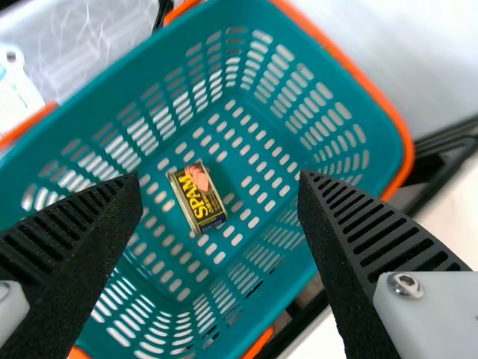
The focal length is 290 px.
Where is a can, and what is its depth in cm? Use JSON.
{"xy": [199, 201], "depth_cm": 39.5}
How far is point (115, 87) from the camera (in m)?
0.275
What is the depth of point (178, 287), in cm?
42.4
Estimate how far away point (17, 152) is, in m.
0.243
